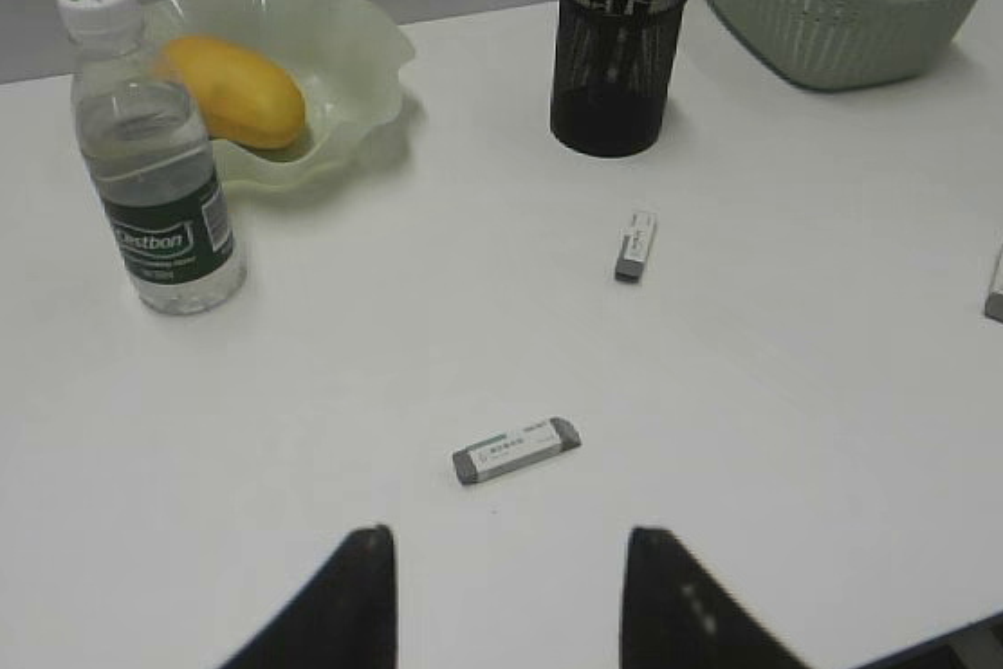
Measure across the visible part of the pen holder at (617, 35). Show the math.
True size ≈ 7.7 cm
Edges: (556, 45), (669, 69)
Apparent size = √((669 - 556)² + (69 - 45)²) = 116 px
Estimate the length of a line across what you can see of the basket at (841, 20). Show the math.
True size ≈ 18.3 cm
Edges: (726, 21), (962, 21)
Apparent size = 962 - 726 = 236 px
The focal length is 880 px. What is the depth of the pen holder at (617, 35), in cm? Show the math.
Distance from the camera = focal length × true size / apparent size = 880 × 7.7 / 116 = 58.4 cm
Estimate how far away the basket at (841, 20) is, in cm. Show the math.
Distance from the camera = focal length × true size / apparent size = 880 × 18.3 / 236 = 68.2 cm
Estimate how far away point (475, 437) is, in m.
0.45
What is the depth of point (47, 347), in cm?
47.1
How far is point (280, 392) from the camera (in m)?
0.46
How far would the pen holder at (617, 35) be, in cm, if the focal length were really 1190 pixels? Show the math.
Distance from the camera = focal length × true size / apparent size = 1190 × 7.7 / 116 = 79.0 cm
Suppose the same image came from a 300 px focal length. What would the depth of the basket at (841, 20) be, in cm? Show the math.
Distance from the camera = focal length × true size / apparent size = 300 × 18.3 / 236 = 23.3 cm
